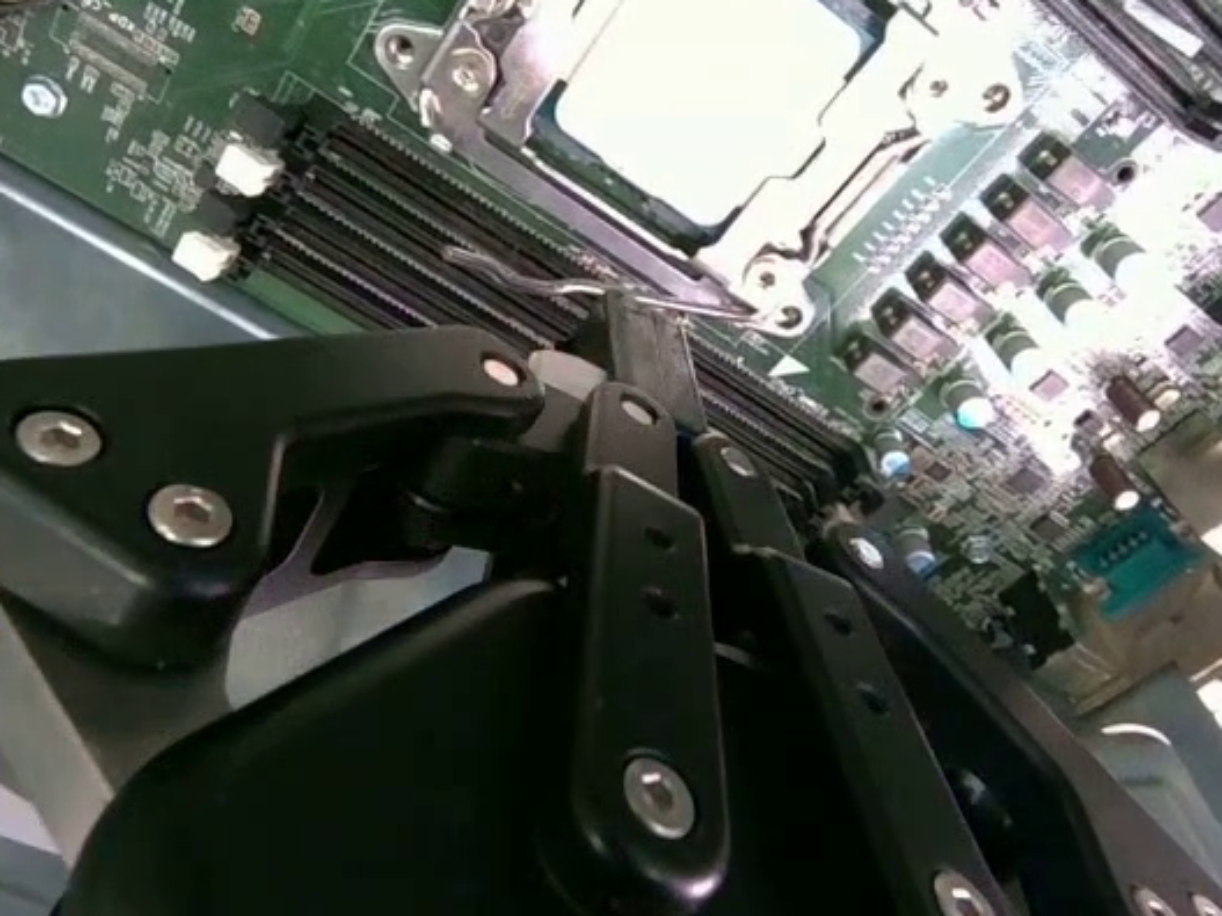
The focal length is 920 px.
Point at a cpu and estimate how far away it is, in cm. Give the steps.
Pixel: (715, 54)
Edges: (617, 11), (812, 145)
Size in the image = √((812 − 617)² + (145 − 11)²) = 237 px
Actual size ≈ 4.3 cm
Depth = focal length × actual size / size in the image = 920 × 4.3 / 237 = 16.7 cm
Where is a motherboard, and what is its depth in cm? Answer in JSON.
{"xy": [126, 68], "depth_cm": 17.2}
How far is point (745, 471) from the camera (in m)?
0.127
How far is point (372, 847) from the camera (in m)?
0.061
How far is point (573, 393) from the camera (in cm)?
13.0
